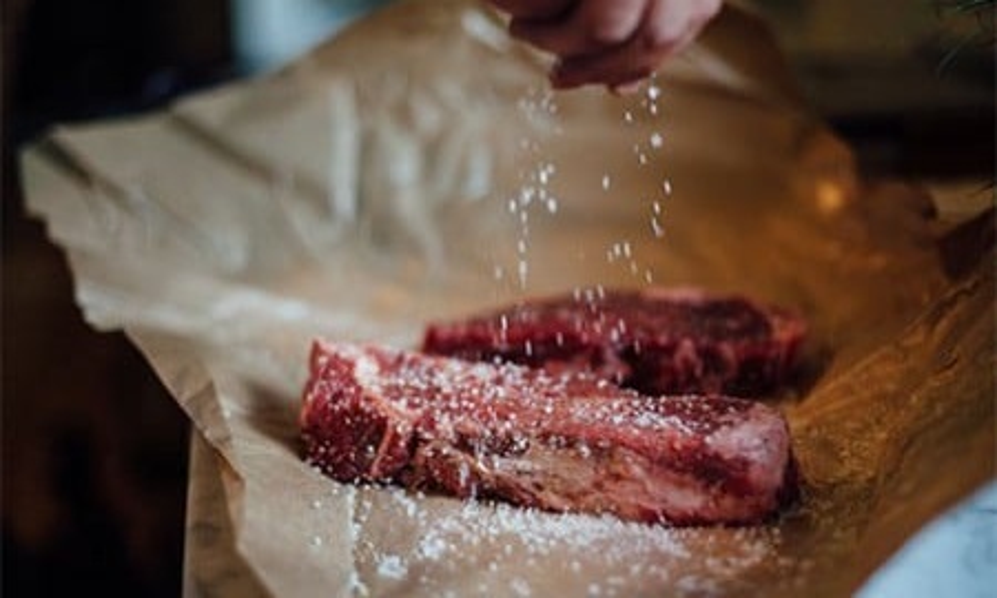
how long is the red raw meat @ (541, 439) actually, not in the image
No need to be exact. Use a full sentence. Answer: The estimated length of the red raw meat @ (541, 439) is 195 millimetres.
